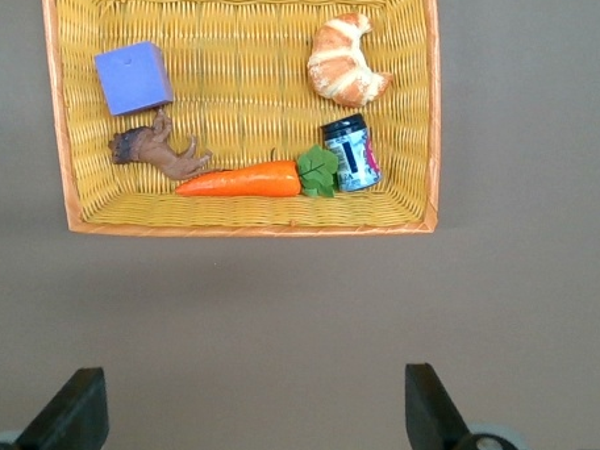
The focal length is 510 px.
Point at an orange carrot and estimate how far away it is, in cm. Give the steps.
Pixel: (271, 178)
Opposite edges: (194, 178), (299, 178)
Apparent size = 299 − 194 = 105 px
Actual size ≈ 11.8 cm
Distance = focal length × actual size ÷ apparent size = 510 × 11.8 ÷ 105 = 57.3 cm
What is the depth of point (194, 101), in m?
0.57
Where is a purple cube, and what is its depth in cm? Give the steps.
Pixel: (132, 73)
Opposite edges: (103, 87), (165, 69)
Apparent size = √((165 − 103)² + (87 − 69)²) = 65 px
Actual size ≈ 6.4 cm
Distance = focal length × actual size ÷ apparent size = 510 × 6.4 ÷ 65 = 50.2 cm
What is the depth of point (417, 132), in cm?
54.5
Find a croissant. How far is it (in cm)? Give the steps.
Pixel: (342, 76)
Opposite edges: (328, 22), (363, 105)
Apparent size = √((363 − 328)² + (105 − 22)²) = 90 px
Actual size ≈ 9.5 cm
Distance = focal length × actual size ÷ apparent size = 510 × 9.5 ÷ 90 = 53.8 cm
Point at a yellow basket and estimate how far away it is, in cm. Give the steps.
Pixel: (230, 17)
Opposite edges: (53, 94), (438, 94)
Apparent size = 438 − 53 = 385 px
Actual size ≈ 38.7 cm
Distance = focal length × actual size ÷ apparent size = 510 × 38.7 ÷ 385 = 51.3 cm
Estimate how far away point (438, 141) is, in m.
0.53
